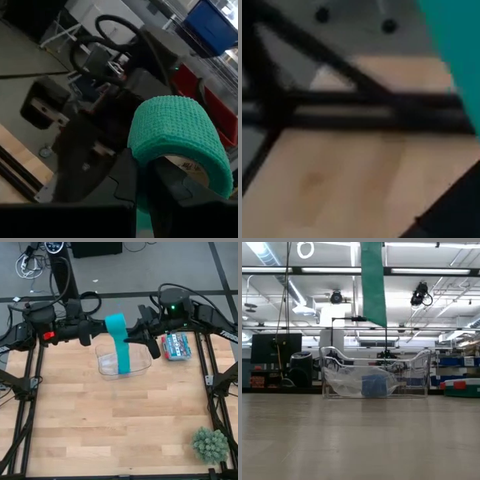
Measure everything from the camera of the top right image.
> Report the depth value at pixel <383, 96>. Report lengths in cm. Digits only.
71.3
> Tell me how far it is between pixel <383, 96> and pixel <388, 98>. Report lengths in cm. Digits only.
0.7
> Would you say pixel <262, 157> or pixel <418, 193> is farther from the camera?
pixel <262, 157>
